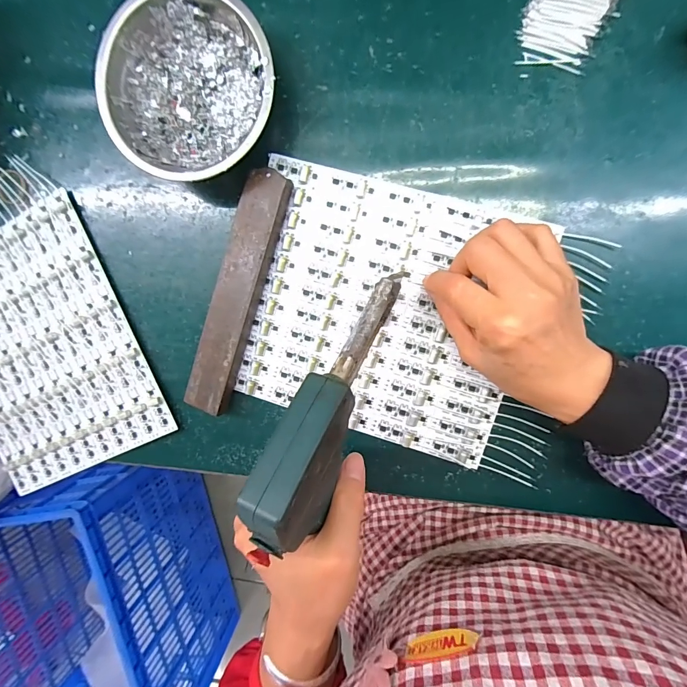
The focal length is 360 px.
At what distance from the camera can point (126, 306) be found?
0.325 meters

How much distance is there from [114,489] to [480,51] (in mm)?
1037

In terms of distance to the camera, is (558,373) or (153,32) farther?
(153,32)

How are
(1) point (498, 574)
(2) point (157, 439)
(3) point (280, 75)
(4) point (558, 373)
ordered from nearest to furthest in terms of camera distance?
(4) point (558, 373)
(1) point (498, 574)
(3) point (280, 75)
(2) point (157, 439)

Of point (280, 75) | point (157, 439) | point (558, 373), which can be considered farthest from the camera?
point (157, 439)

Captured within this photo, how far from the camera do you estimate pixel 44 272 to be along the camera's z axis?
0.321m

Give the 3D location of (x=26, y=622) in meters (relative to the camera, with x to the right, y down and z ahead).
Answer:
(-0.898, 0.790, 1.030)

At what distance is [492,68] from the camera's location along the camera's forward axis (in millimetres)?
260

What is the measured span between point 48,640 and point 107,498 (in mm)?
669

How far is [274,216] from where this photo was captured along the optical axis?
0.277 meters

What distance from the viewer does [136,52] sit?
0.265 meters

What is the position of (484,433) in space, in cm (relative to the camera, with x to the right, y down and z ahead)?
(11.3, 7.2, 29.2)

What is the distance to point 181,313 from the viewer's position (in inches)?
12.52

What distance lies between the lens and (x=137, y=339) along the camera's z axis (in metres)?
0.325

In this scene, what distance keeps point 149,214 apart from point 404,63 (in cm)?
23.4

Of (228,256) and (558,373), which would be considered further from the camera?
(228,256)

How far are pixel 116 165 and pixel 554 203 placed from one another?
35.0cm

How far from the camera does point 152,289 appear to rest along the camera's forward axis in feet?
1.045

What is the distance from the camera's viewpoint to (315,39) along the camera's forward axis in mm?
273

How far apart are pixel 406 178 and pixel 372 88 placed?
7.1 cm

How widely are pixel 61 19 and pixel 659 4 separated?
0.438 metres

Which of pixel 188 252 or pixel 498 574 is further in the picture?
pixel 188 252

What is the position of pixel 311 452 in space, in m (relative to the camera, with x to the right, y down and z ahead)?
(-0.016, 0.054, 0.181)
